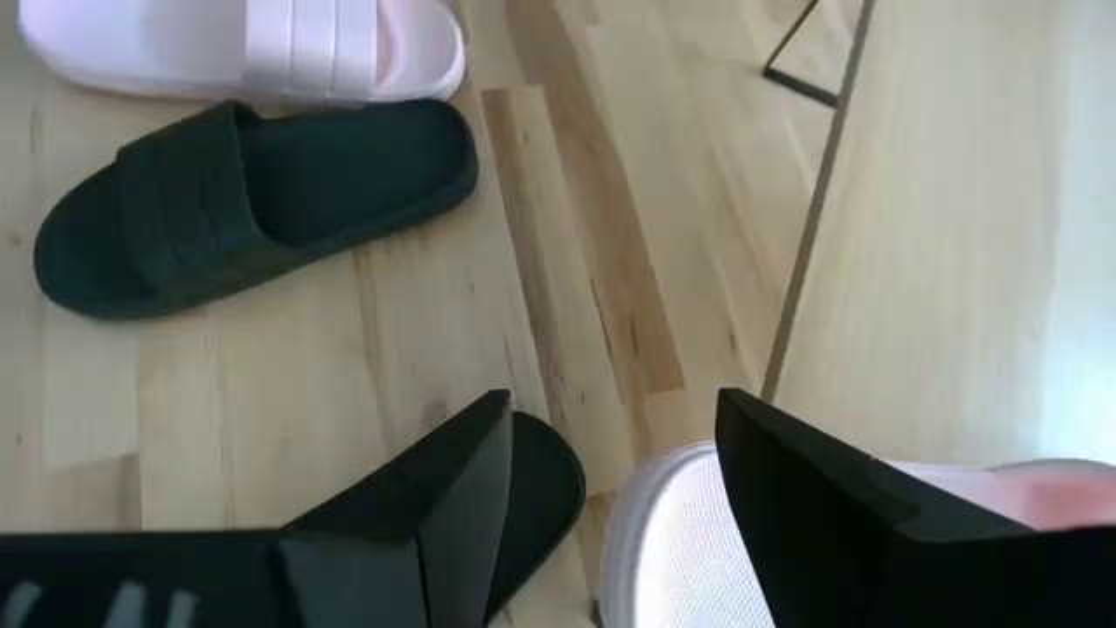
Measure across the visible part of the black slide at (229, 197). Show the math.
Real size ≈ 24.1 cm
Opposite edges: (37, 271), (455, 111)
Size in the image = √((455 − 37)² + (271 − 111)²) = 448 px
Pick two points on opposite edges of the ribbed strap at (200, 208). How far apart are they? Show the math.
Real size ≈ 8.8 cm
Opposite edges: (177, 122), (222, 285)
Size in the image = √((222 − 177)² + (285 − 122)²) = 169 px
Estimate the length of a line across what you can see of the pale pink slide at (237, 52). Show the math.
Real size ≈ 24.6 cm
Opposite edges: (37, 52), (462, 52)
Size in the image = 462 − 37 = 425 px
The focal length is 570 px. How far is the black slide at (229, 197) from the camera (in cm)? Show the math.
Distance from the camera = focal length × real size ÷ size in the image = 570 × 24.1 ÷ 448 = 30.7 cm
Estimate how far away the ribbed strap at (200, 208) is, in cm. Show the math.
Distance from the camera = focal length × real size ÷ size in the image = 570 × 8.8 ÷ 169 = 29.7 cm
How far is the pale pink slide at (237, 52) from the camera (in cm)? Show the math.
Distance from the camera = focal length × real size ÷ size in the image = 570 × 24.6 ÷ 425 = 33.0 cm
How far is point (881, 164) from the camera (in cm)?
24.4
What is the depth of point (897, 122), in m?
0.252
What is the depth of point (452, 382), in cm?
33.3
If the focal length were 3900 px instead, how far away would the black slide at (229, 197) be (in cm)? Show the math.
Distance from the camera = focal length × real size ÷ size in the image = 3900 × 24.1 ÷ 448 = 209.8 cm
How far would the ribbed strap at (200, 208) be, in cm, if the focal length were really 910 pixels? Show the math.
Distance from the camera = focal length × real size ÷ size in the image = 910 × 8.8 ÷ 169 = 47.4 cm
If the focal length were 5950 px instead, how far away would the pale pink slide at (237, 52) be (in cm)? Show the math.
Distance from the camera = focal length × real size ÷ size in the image = 5950 × 24.6 ÷ 425 = 344.4 cm
